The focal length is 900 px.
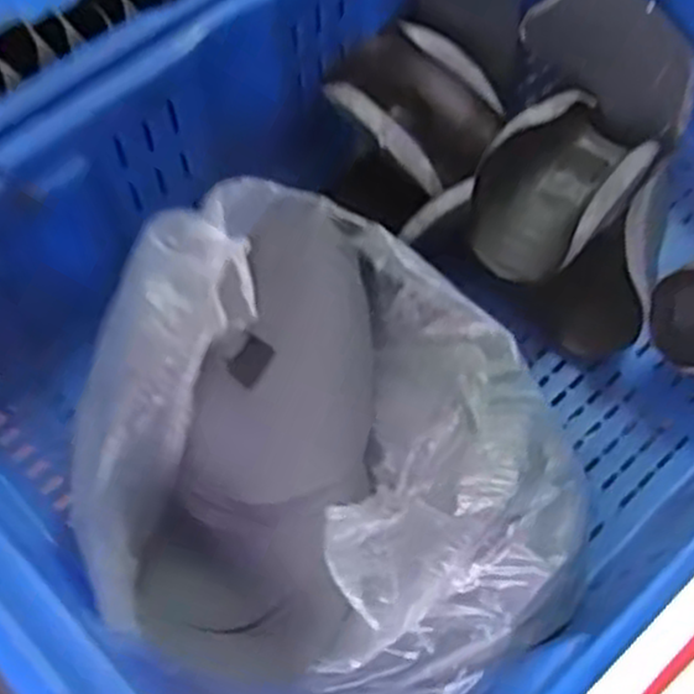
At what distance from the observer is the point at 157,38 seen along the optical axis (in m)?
0.591

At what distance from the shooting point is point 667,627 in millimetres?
398

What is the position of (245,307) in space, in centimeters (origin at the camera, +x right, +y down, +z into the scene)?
(-6.1, -2.2, 53.5)

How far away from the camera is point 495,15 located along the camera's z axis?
0.730m

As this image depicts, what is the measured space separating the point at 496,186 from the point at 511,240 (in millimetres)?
40

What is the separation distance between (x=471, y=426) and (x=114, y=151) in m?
0.290

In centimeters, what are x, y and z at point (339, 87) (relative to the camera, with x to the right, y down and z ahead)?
(-0.6, -17.9, 64.4)

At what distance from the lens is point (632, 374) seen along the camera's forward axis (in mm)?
644

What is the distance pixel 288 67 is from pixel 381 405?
26.7 centimetres

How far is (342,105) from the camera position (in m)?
0.649

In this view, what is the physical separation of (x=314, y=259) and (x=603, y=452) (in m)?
0.246

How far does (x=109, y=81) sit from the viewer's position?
1.891 ft

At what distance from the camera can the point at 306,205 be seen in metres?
0.558

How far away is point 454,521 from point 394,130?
288 mm

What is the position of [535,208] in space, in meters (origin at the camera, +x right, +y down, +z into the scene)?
(0.135, -0.098, 0.663)

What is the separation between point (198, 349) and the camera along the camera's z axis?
0.483m

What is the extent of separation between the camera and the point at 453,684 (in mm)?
472

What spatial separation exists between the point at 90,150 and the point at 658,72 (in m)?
0.423
